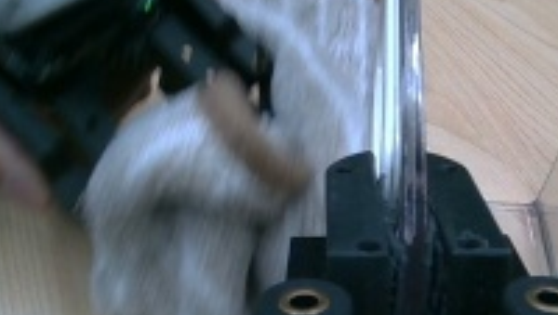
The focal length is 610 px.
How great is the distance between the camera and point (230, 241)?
155mm

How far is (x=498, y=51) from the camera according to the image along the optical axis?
0.352m

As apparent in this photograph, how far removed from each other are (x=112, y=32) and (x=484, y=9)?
0.284 metres

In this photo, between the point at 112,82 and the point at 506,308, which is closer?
the point at 506,308

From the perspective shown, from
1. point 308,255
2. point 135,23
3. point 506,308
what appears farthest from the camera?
point 135,23

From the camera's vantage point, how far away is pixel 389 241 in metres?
0.081

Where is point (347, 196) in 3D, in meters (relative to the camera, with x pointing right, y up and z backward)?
(0.011, -0.006, -0.091)

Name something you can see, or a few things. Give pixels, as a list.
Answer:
- fleece (168, 213)

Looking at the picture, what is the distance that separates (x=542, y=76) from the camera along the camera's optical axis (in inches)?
13.18

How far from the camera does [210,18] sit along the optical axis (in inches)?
7.21

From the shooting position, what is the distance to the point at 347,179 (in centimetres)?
9.6

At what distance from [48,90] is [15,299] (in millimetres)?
103

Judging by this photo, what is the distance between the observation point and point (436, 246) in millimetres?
81

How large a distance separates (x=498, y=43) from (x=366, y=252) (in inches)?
12.54

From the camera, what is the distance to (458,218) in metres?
0.082

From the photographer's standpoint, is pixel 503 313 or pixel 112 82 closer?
pixel 503 313

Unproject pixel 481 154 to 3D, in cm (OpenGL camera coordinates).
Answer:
(10.0, 0.1, -29.0)
